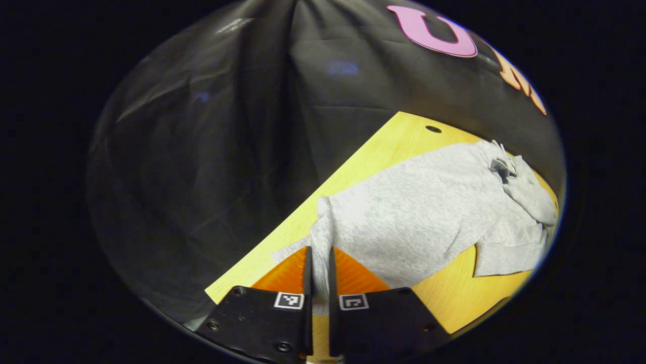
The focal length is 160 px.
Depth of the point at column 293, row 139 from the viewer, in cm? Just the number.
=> 63.5
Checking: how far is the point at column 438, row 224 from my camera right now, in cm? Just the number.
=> 15.3
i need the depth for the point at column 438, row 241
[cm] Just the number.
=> 13.7
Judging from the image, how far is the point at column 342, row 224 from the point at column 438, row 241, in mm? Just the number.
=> 115
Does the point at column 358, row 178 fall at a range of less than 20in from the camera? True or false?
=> True
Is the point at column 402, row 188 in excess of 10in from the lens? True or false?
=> False
